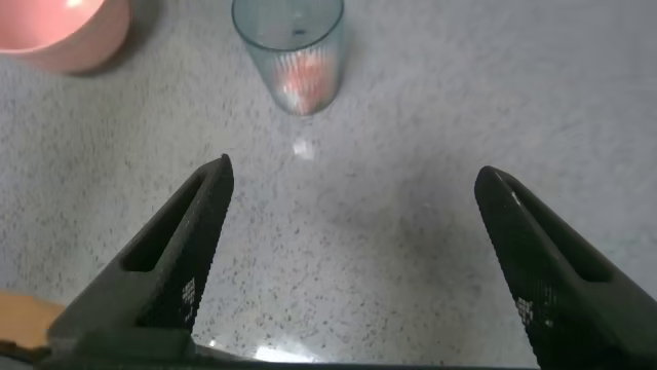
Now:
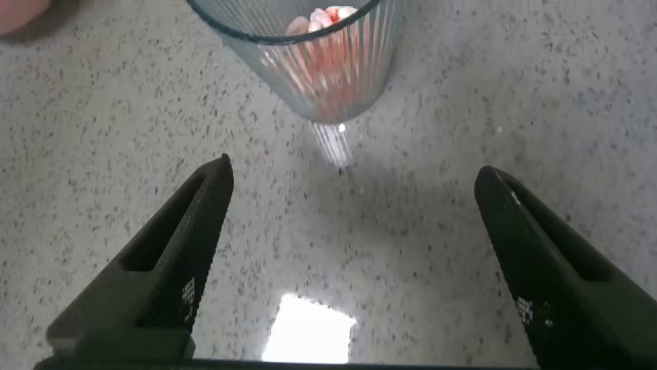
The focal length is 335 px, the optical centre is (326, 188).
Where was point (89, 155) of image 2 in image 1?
[142, 145]
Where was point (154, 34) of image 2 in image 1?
[188, 70]
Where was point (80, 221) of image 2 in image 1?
[134, 188]
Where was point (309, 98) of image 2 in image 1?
[293, 95]
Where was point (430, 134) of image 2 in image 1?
[365, 122]
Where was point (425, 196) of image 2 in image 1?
[364, 157]
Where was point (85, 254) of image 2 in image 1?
[138, 209]
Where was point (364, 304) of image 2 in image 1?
[331, 223]
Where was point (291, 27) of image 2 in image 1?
hidden
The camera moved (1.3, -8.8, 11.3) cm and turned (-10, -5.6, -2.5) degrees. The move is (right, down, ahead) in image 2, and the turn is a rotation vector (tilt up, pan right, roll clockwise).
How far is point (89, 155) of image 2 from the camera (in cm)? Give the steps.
Same point in image 1: (142, 145)
Lens distortion: small
With the camera's turn undone = (142, 145) rotated by (10, 5.6, 2.5) degrees = (180, 80)
Disparity in x = 180 - 89 = 91 px
Pixels from centre = 180 - 326 = -146 px
Depth = (focal length * move right - pixels from centre * move ahead) / disparity = (335 * 1.3 - (-146) * 11.3) / 91 = (435.5 - (-1649.8)) / 91 = 2085.3 / 91 = 22.9 cm
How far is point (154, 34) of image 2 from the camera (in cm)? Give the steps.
Same point in image 1: (188, 70)
Lens distortion: small
With the camera's turn undone = (188, 70) rotated by (10, 5.6, 2.5) degrees = (222, -1)
Disparity in x = 222 - 154 = 68 px
Pixels from centre = 222 - 326 = -104 px
Depth = (focal length * move right - pixels from centre * move ahead) / disparity = (335 * 1.3 - (-104) * 11.3) / 68 = (435.5 - (-1175.2)) / 68 = 1610.7 / 68 = 23.7 cm
